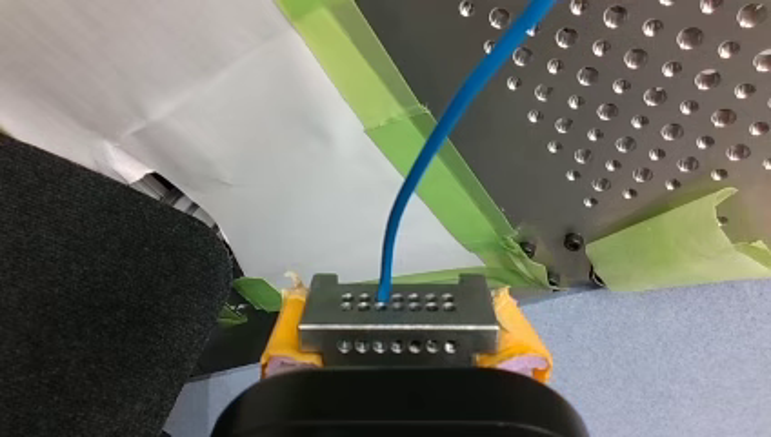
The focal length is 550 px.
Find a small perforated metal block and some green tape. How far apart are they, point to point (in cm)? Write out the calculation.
Small perforated metal block: at (426, 328), depth ≈ 11.3 cm
Green tape: at (673, 250), depth ≈ 27.4 cm
Gap across the image ≈ 13.5 cm
Depth gap = 27.4 − 11.3 = 16.1 cm
Distance = √(gap across the image² + depth gap²) = √(13.5² + 16.1²) = 21.0 cm
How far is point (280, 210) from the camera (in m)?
0.418
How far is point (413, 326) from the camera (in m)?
0.113
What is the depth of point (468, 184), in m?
0.312
